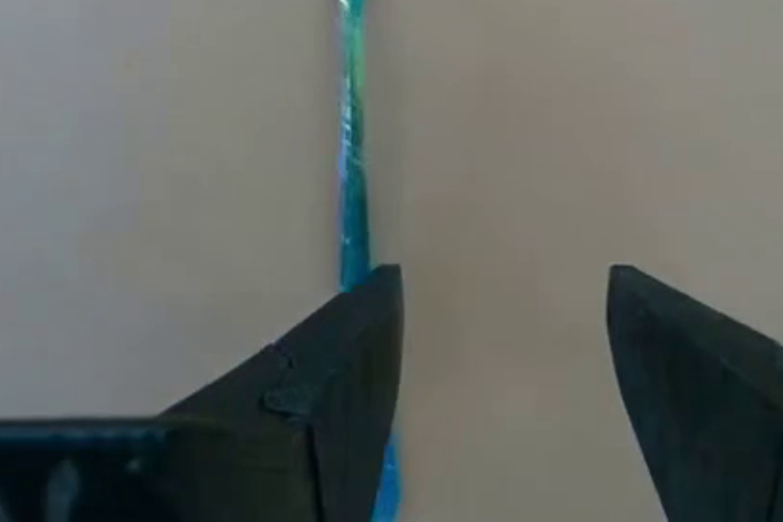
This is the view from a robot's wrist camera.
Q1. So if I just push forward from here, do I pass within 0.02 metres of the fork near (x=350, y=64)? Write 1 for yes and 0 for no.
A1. 0

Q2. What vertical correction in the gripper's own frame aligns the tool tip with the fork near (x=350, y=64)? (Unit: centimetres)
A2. 3.4 centimetres up

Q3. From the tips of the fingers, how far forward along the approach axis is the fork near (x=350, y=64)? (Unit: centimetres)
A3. 3.9 centimetres

